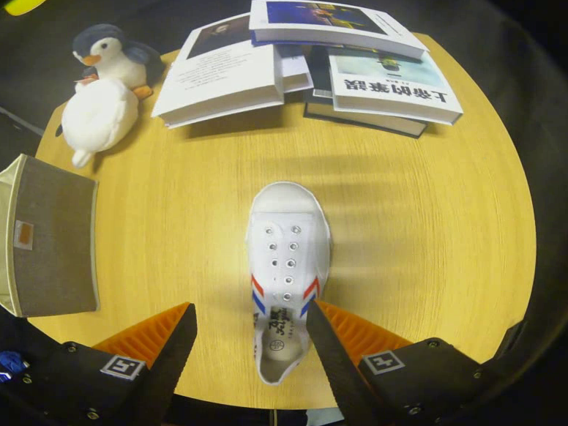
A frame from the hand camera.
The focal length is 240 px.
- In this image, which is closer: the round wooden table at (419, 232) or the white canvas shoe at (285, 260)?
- the white canvas shoe
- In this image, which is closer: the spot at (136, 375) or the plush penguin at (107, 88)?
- the spot at (136, 375)
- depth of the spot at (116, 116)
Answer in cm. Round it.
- 29 cm, roughly.
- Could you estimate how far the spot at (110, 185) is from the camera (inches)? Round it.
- 13 in from the camera.
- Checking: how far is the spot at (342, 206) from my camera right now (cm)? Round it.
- Looks like 29 cm.
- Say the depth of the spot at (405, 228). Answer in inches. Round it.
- Maybe 11 in.
